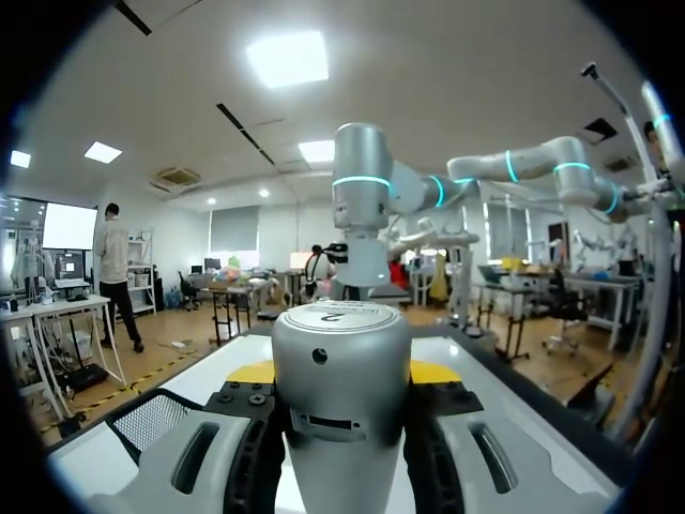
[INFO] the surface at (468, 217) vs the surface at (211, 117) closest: surface at (211, 117)
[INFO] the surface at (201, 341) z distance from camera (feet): 7.8
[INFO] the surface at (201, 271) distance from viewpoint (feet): 16.7
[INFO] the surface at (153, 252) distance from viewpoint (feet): 12.0
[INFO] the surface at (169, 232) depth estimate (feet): 13.5
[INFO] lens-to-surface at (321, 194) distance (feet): 16.1
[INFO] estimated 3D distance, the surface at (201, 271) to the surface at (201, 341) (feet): 11.2
